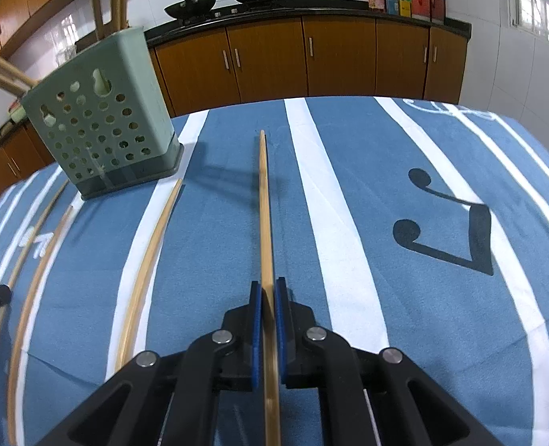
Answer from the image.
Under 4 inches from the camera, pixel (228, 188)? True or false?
False
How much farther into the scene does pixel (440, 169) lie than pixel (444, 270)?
2.5 inches
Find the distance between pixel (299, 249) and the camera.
5.8 inches
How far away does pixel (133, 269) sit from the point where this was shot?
5.9 inches
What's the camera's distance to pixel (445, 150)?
8.3 inches
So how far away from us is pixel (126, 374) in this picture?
1.9 inches
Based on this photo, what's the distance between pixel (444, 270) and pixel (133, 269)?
8.1 inches
